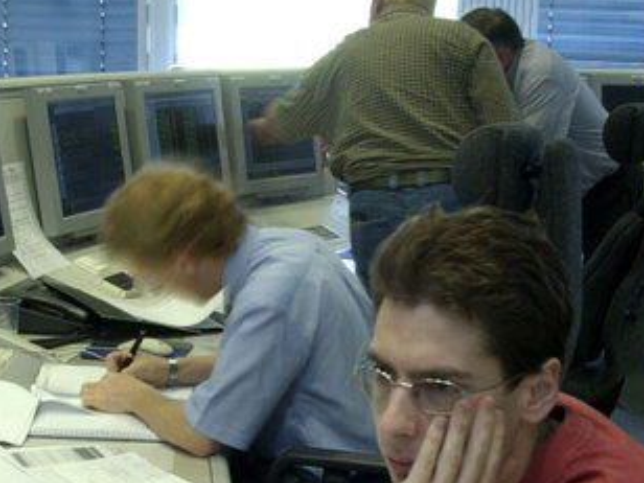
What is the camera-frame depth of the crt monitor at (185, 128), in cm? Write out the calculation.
Edges: (214, 79), (215, 176)
Physical span across the line of sight ~ 26.7 cm
Apparent span = sqrt((215 - 214)**2 + (176 - 79)**2) = 97 px
Focal length ~ 1250 px
Distance from the camera = focal length * physical span / apparent span = 1250 * 26.7 / 97 = 344.1 cm
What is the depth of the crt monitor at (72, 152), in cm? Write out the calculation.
Edges: (69, 86), (87, 237)
Physical span across the line of sight ~ 36.8 cm
Apparent span = sqrt((87 - 69)**2 + (237 - 86)**2) = 152 px
Distance from the camera = focal length * physical span / apparent span = 1250 * 36.8 / 152 = 302.6 cm
